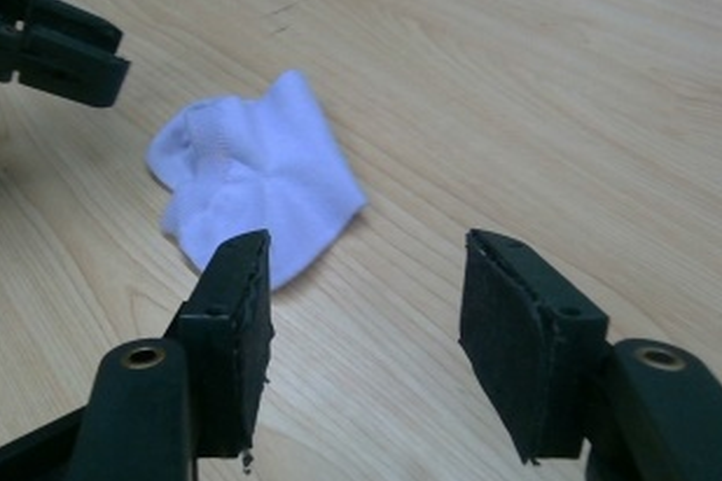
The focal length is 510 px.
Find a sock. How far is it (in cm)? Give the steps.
Position in the image: (255, 187)
Edge pixels: (163, 232), (337, 145)
Span in the image = sqrt((337 - 163)**2 + (232 - 145)**2) = 195 px
Physical span ~ 8.5 cm
Distance = focal length * physical span / span in the image = 510 * 8.5 / 195 = 22.2 cm
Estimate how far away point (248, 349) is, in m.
0.080
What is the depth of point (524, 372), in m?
0.078
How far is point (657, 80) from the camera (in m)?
0.269
